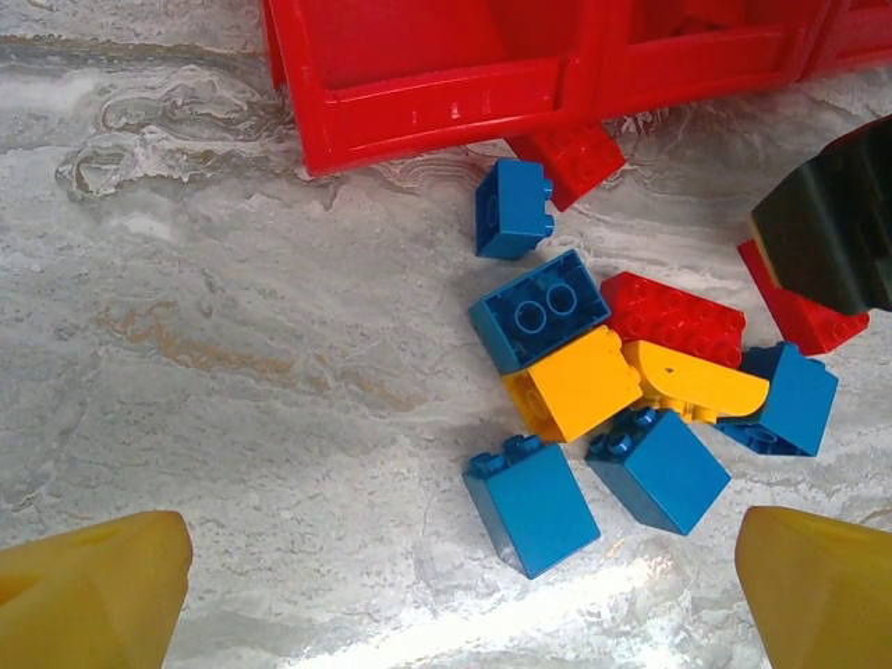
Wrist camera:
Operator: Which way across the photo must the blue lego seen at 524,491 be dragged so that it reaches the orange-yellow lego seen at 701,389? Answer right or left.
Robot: Right
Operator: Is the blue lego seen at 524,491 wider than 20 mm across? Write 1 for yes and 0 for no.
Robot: 1
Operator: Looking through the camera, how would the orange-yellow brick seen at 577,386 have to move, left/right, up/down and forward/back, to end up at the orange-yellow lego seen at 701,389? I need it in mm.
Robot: Right by 53 mm; down by 2 mm; forward by 13 mm
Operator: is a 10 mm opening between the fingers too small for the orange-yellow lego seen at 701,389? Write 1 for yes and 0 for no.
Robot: 1
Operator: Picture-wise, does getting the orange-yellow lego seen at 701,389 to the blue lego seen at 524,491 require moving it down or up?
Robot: Down
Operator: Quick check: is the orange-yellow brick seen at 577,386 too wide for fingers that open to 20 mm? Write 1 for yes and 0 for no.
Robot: 1
